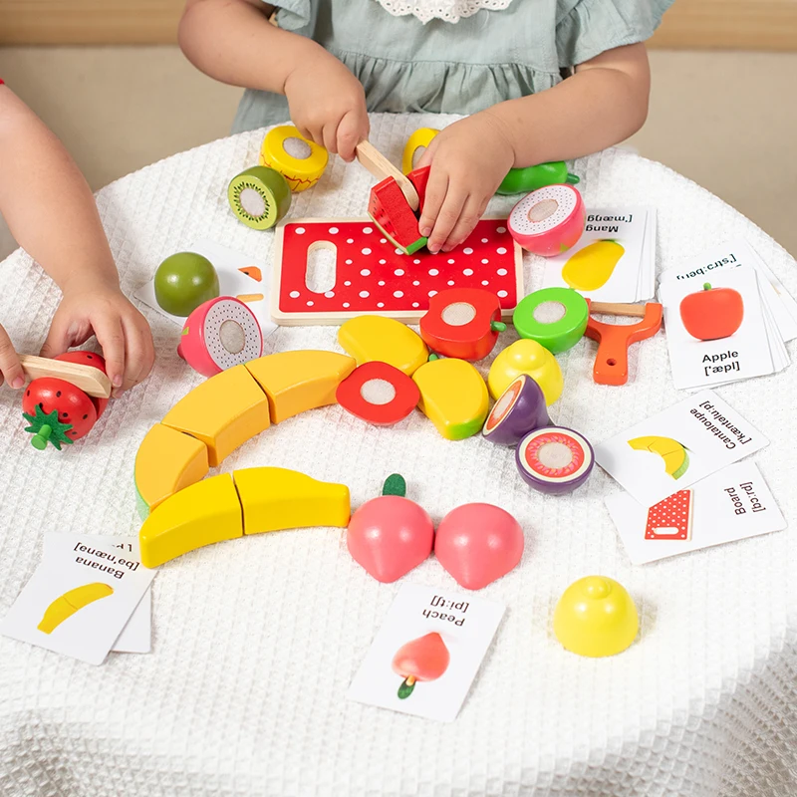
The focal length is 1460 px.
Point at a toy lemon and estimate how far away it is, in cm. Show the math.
Pixel: (596, 618)
Edge pixels: (554, 612), (639, 623)
Size in the image = sqrt((639 - 554)^2 + (623 - 612)^2) = 86 px
Real size: about 4.3 cm
Distance from the camera = focal length * real size / size in the image = 1460 * 4.3 / 86 = 73.0 cm
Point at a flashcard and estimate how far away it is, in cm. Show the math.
Pixel: (699, 512)
Edge pixels: (618, 532), (773, 498)
Size in the image = sqrt((773 - 618)^2 + (532 - 498)^2) = 159 px
Real size: about 8.7 cm
Distance from the camera = focal length * real size / size in the image = 1460 * 8.7 / 159 = 79.9 cm
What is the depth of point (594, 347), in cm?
90.3
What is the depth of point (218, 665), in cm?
74.4
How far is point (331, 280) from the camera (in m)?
0.95
